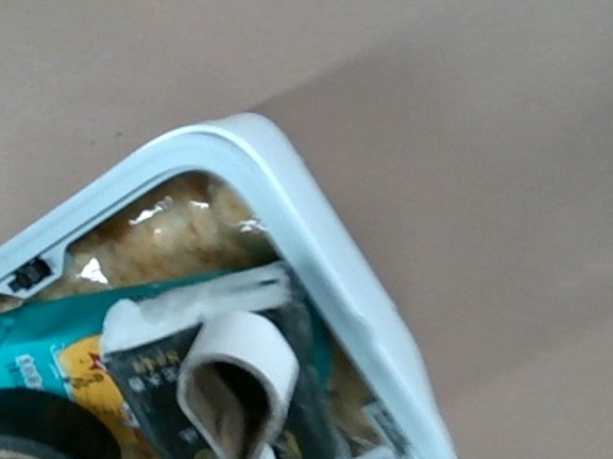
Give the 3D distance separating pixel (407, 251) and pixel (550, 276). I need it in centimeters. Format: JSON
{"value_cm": 6.5}
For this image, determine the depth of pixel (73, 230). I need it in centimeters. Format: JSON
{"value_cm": 18.4}
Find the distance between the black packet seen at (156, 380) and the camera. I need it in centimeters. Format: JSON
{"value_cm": 17.8}
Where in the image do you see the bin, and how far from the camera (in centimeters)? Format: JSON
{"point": [340, 293], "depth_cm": 18.4}
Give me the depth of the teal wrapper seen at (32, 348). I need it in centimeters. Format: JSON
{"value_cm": 19.9}
